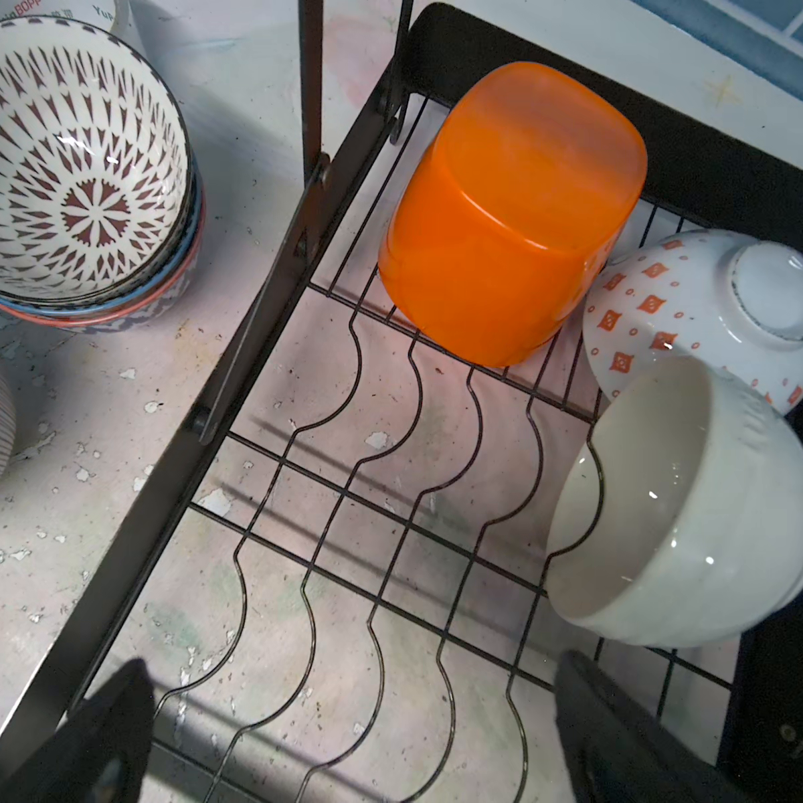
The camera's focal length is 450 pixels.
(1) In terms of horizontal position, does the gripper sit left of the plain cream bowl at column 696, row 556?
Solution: yes
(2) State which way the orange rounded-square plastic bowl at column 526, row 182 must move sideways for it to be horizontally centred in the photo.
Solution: left
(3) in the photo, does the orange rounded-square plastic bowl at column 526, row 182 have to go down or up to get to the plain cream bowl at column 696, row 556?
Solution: down
